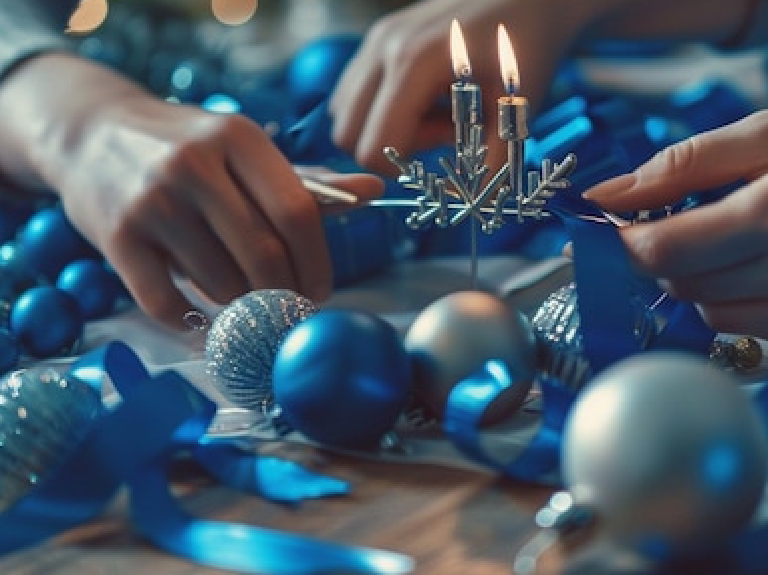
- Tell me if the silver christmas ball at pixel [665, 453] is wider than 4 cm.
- yes
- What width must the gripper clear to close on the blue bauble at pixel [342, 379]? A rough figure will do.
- Maybe 6 cm.
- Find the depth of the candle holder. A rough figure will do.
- That's 93 cm.
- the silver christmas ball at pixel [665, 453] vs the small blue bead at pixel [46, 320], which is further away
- That would be the small blue bead.
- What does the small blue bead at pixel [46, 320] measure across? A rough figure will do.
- Looks like 4 cm.
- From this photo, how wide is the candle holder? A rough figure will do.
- The candle holder: about 9 cm.
